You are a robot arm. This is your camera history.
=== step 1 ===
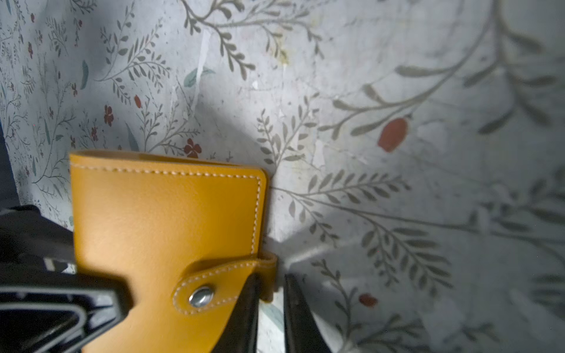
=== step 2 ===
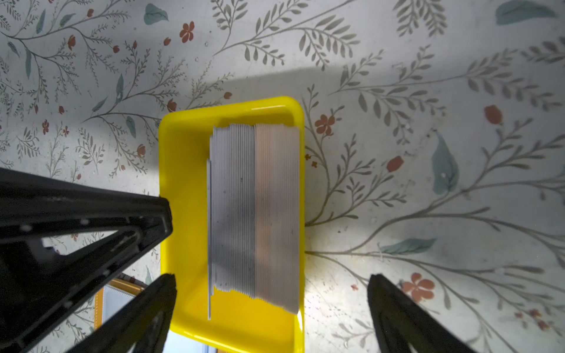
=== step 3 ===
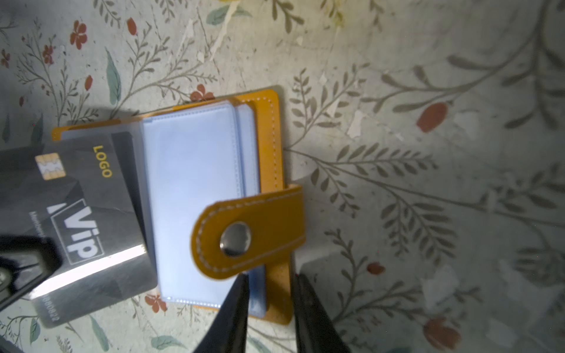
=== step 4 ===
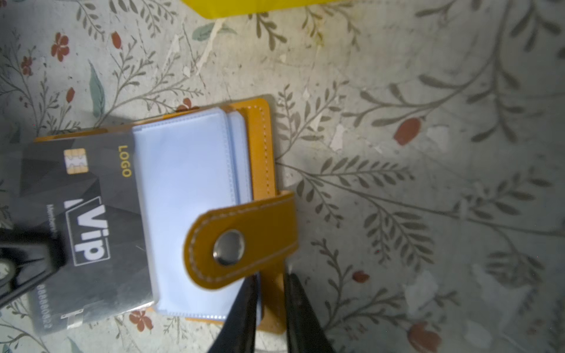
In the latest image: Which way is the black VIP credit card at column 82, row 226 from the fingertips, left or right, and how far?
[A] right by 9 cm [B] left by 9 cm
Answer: [B] left by 9 cm
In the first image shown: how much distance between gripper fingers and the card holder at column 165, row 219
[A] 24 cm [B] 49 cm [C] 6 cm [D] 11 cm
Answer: [C] 6 cm
